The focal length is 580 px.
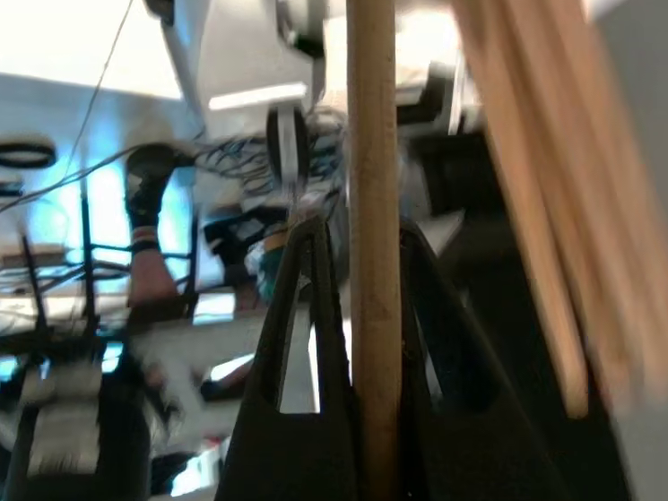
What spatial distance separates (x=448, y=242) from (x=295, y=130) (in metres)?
0.120

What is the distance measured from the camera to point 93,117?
1110 mm

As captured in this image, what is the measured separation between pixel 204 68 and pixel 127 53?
40.6cm

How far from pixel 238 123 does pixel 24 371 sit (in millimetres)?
481

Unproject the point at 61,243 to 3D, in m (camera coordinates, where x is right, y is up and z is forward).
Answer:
(-0.794, 0.021, 1.630)

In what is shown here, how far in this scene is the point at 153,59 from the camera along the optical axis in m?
0.983

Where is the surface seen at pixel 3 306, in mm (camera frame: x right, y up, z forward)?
(-1207, -202, 2024)

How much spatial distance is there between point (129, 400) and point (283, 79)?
450mm

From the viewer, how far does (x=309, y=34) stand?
62.6 cm

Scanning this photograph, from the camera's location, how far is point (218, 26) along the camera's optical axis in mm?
582

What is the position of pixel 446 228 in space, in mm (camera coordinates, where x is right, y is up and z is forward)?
(71, 14, 383)

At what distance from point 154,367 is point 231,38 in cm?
38.4

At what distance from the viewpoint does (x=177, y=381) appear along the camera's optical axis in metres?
0.378

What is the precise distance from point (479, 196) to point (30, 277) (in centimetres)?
178.0

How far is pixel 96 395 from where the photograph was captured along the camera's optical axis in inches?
13.69

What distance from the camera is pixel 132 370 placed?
1.174ft

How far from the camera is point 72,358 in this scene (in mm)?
345

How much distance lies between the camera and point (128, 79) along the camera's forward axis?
1.021 metres
